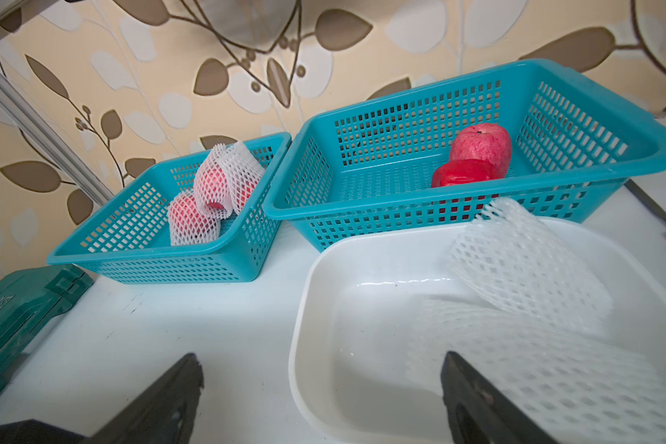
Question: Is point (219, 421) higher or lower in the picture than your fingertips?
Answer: lower

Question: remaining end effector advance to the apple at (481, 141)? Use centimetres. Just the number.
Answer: 25.2

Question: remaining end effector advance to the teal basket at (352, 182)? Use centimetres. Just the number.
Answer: 37.9

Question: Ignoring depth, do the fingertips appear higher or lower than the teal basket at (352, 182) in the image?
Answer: lower

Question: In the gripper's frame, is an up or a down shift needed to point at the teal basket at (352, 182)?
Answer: down

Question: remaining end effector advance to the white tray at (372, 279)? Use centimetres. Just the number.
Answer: 17.4

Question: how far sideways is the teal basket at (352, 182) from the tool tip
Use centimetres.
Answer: right: 6.2

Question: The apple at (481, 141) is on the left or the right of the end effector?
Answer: right

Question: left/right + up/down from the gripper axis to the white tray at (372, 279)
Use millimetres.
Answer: right: 63, down: 96

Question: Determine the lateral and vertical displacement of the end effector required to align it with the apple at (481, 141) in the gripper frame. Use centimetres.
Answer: right: 19.5, up: 3.4

